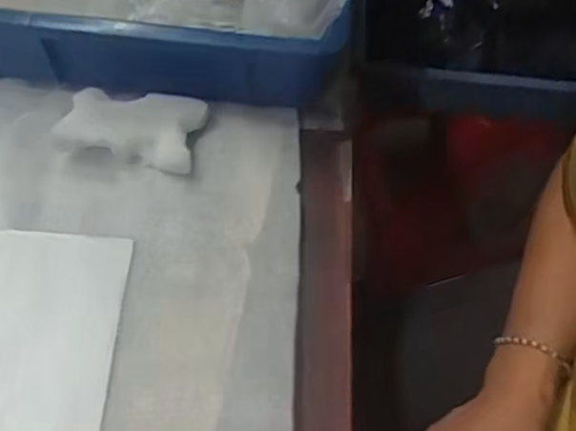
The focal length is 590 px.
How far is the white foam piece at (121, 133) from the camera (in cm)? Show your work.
Edges: (52, 127), (191, 167)
Actual size ≈ 10.9 cm
Size in pixels = sqrt((191 - 52)^2 + (167 - 127)^2) = 145 px
Depth = focal length * actual size / size in pixels = 590 * 10.9 / 145 = 44.4 cm
